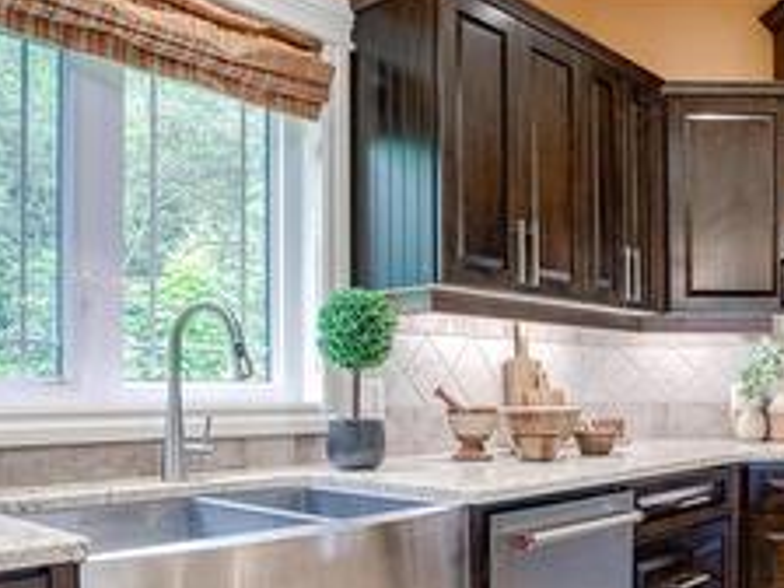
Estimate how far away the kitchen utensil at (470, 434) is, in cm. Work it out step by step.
Endpoints: (474, 406), (473, 461)
Real size ≈ 15.5 cm
Size in the image = √((474 − 473)² + (461 − 406)²) = 55 px
Focal length ≈ 850 px
Depth = focal length × real size / size in the image = 850 × 15.5 / 55 = 239.5 cm
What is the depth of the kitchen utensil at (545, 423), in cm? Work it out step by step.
Endpoints: (502, 418), (579, 418)
Real size ≈ 22.0 cm
Size in the image = 579 − 502 = 77 px
Depth = focal length × real size / size in the image = 850 × 22.0 / 77 = 242.9 cm
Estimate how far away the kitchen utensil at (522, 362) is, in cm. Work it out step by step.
Endpoints: (518, 322), (518, 407)
Real size ≈ 28.3 cm
Size in the image = 407 − 322 = 85 px
Depth = focal length × real size / size in the image = 850 × 28.3 / 85 = 283.0 cm
